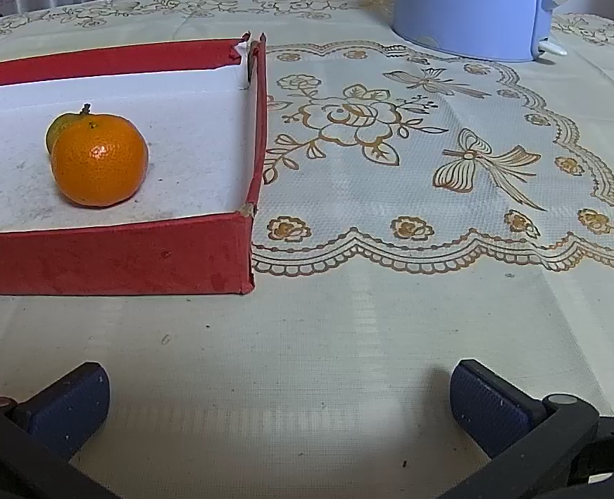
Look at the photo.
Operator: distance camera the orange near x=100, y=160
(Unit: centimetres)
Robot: 20.4
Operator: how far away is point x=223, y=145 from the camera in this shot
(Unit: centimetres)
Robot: 26.3
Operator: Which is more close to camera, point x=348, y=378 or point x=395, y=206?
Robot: point x=348, y=378
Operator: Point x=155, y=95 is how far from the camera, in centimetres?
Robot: 30.8
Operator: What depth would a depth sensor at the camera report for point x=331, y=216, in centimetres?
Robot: 22.4
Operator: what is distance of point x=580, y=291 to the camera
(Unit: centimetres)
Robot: 18.9
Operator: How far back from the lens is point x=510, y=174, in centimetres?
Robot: 25.6
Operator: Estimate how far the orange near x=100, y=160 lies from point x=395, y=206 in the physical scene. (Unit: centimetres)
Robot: 12.8
